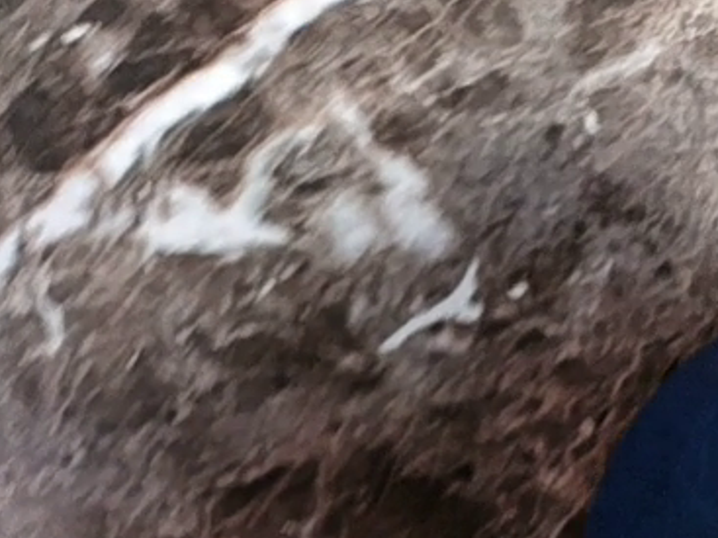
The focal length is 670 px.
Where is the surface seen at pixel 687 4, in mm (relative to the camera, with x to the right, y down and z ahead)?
(54, -46, 98)

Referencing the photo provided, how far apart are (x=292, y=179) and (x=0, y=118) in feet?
0.15

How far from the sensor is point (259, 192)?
0.304ft

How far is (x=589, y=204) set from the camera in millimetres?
98

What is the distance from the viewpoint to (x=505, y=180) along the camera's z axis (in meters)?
0.10

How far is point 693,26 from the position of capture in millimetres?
99

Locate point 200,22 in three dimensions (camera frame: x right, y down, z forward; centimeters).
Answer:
(-2.3, -3.5, 9.0)

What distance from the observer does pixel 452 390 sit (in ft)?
0.32

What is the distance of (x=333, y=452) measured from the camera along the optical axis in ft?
0.32

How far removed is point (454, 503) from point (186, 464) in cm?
4.2

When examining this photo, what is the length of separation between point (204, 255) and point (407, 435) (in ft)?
0.13

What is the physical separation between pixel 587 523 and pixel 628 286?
0.131 ft

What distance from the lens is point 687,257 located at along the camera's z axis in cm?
10.1

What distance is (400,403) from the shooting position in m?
0.10

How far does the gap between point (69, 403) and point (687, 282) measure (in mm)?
99

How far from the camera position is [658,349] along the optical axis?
10.2cm

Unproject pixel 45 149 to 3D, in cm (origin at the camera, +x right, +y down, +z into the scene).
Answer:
(-4.5, -1.8, 8.8)

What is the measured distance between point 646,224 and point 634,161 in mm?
10
